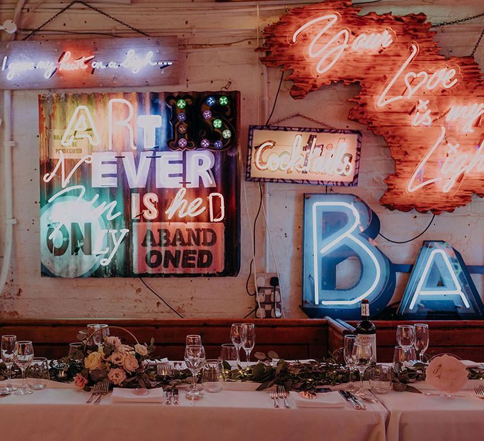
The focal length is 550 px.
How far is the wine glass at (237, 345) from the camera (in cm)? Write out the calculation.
Edges: (237, 323), (238, 363)
Physical span parallel to the image plane ~ 21.3 cm
Apparent span = sqrt((238 - 237)**2 + (363 - 323)**2) = 40 px
Distance from the camera = focal length * physical span / apparent span = 550 * 21.3 / 40 = 292.9 cm
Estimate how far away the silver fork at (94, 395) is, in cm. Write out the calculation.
Edges: (98, 383), (88, 404)
Physical span parallel to the image plane ~ 10.8 cm
Apparent span = sqrt((98 - 88)**2 + (404 - 383)**2) = 23 px
Distance from the camera = focal length * physical span / apparent span = 550 * 10.8 / 23 = 258.3 cm
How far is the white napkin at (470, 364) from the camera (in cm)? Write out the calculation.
Edges: (461, 362), (483, 363)
Physical span parallel to the image plane ~ 12.2 cm
Apparent span = sqrt((483 - 461)**2 + (363 - 362)**2) = 22 px
Distance from the camera = focal length * physical span / apparent span = 550 * 12.2 / 22 = 305.0 cm
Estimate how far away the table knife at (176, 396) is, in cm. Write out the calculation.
Edges: (175, 387), (176, 404)
Physical span parallel to the image plane ~ 7.9 cm
Apparent span = sqrt((176 - 175)**2 + (404 - 387)**2) = 17 px
Distance from the camera = focal length * physical span / apparent span = 550 * 7.9 / 17 = 255.6 cm
